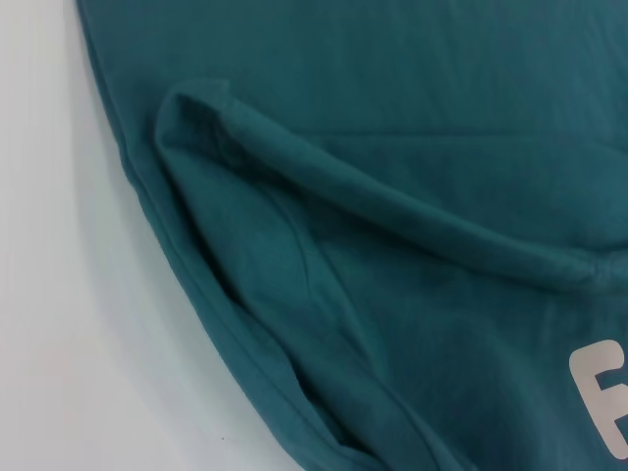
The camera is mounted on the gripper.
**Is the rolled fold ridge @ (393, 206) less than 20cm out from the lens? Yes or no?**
No

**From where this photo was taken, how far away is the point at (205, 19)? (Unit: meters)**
I'd estimate 0.252m.

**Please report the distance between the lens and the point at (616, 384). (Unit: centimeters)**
I'd say 26.3cm.

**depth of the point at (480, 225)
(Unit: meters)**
Roughly 0.267m.

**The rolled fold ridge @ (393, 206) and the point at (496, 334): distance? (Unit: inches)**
Best guess: 2.7in.

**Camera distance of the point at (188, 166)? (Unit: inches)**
8.7in.

